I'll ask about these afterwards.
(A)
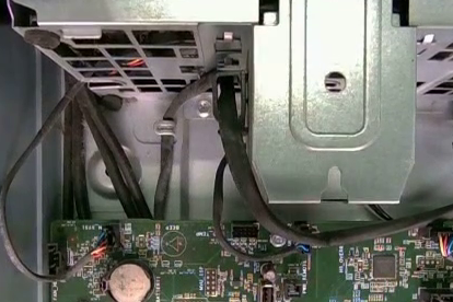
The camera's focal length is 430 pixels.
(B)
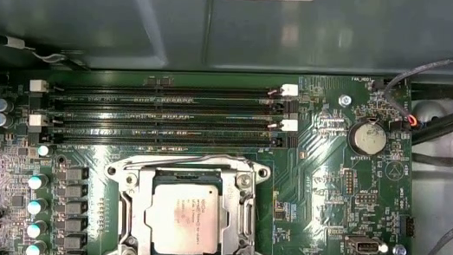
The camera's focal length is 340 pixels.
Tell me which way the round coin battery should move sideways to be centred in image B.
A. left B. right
A. left
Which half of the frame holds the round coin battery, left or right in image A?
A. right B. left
B. left
